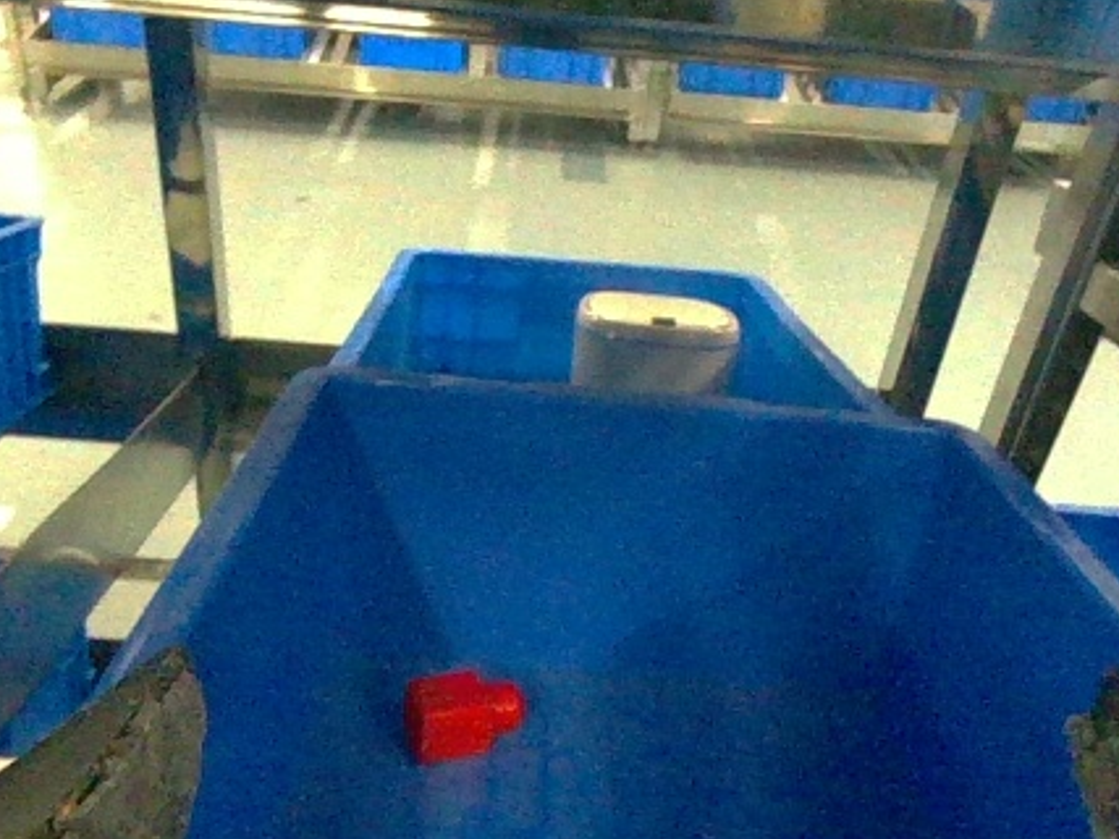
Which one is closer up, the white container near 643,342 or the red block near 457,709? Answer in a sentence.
Between the red block near 457,709 and the white container near 643,342, the nearer to the camera turns out to be the red block.
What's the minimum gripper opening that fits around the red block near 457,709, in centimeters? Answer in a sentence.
Edge to edge, the red block near 457,709 spans 4.2 cm.
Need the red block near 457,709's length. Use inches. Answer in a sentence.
Measured end to end, the red block near 457,709 is approximately 2.3 in.
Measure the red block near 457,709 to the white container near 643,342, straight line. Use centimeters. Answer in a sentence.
Going straight from the red block near 457,709 to the white container near 643,342 covers 39.5 cm.
